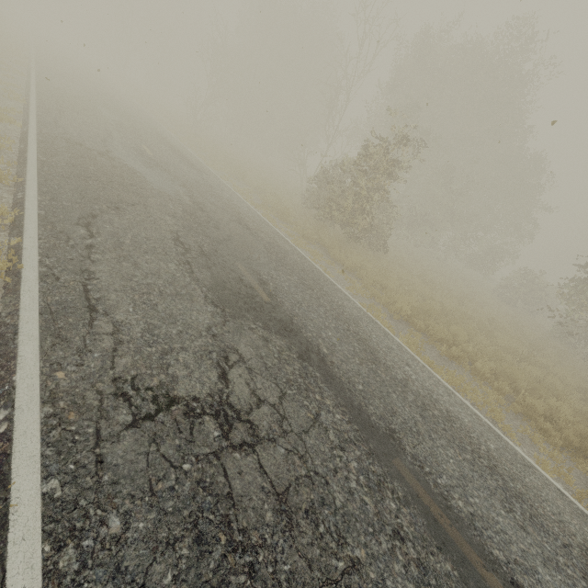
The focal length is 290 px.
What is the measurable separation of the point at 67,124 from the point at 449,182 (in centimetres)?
2339

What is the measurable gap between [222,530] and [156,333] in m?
2.43

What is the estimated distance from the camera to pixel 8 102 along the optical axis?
10297mm

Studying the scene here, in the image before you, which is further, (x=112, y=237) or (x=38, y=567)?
(x=112, y=237)

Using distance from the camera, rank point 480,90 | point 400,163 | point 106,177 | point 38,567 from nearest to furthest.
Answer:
point 38,567 → point 106,177 → point 400,163 → point 480,90

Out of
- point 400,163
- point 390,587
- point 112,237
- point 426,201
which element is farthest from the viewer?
point 426,201

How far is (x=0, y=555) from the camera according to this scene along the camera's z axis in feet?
6.16

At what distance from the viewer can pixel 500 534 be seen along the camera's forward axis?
3.66m

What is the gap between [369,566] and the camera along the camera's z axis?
8.78 ft

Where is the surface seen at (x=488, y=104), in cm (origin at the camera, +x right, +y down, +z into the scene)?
(1332, -1301, 2016)

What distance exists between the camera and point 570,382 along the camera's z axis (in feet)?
38.5

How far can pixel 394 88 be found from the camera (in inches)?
848

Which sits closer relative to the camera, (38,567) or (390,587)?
(38,567)

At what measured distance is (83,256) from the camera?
15.3 ft

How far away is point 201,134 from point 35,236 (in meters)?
27.7

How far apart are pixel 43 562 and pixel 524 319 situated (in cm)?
2749

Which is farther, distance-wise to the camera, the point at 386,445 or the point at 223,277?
the point at 223,277

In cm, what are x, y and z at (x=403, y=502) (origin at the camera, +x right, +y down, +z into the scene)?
(127, 241, 341)

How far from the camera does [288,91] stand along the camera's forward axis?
114 feet

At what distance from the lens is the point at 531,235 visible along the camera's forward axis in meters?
25.8

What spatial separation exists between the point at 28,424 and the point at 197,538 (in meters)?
1.72
